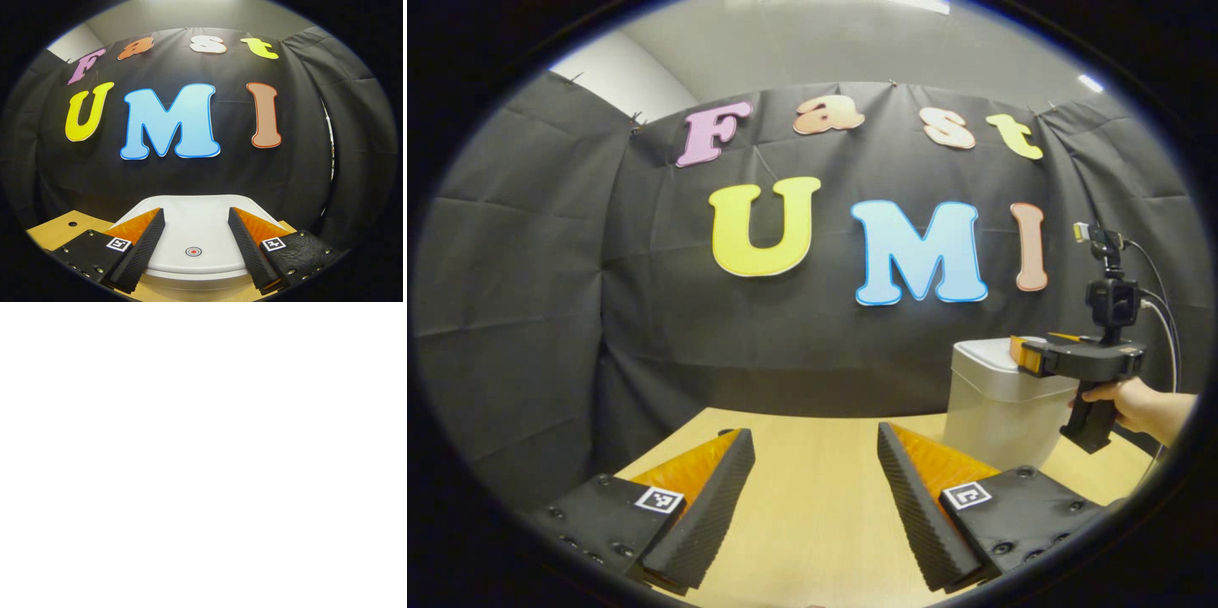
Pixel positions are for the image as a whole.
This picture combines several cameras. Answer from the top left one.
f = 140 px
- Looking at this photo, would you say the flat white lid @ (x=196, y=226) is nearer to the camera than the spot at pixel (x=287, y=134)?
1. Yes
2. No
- 1
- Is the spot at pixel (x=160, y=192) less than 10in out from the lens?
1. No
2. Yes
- 1
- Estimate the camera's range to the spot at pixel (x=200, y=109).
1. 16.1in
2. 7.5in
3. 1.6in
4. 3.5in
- 1
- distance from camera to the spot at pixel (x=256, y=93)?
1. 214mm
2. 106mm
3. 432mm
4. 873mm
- 3
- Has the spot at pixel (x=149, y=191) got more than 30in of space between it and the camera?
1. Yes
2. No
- 2
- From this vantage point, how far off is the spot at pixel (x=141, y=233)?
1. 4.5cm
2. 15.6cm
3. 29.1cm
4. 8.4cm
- 4
